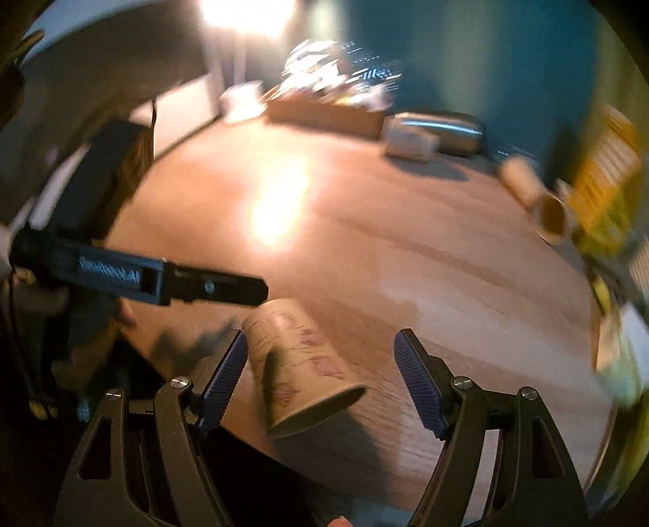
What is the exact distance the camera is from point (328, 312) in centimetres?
22.8

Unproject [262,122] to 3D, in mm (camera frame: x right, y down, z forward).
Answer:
(-139, -321, 492)

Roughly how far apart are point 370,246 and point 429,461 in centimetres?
22.6

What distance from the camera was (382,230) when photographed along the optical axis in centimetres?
28.9

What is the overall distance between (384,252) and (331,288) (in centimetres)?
7.5

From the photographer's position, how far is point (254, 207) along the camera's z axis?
31.4 centimetres

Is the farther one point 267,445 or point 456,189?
point 456,189

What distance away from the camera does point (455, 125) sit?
362 millimetres

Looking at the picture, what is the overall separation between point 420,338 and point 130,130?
271 mm

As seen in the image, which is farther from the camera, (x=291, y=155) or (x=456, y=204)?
(x=291, y=155)

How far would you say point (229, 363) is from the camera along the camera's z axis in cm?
9.2

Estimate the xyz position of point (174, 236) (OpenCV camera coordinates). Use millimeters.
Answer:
(-197, -36, 286)

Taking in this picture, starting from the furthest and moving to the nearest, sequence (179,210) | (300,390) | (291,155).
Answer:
(291,155), (179,210), (300,390)

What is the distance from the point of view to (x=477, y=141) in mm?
361

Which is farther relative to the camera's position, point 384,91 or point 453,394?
point 384,91

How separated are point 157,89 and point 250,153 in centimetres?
28.1

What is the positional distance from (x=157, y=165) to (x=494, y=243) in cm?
62.2

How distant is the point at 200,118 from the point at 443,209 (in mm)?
572

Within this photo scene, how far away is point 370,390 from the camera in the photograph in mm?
184

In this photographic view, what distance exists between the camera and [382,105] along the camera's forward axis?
1.349ft

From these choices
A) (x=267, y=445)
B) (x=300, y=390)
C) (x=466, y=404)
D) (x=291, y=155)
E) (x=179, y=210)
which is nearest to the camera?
(x=466, y=404)

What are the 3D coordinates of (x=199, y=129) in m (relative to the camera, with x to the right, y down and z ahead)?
(-0.307, -0.333, 0.497)

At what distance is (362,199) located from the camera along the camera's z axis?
0.32 m
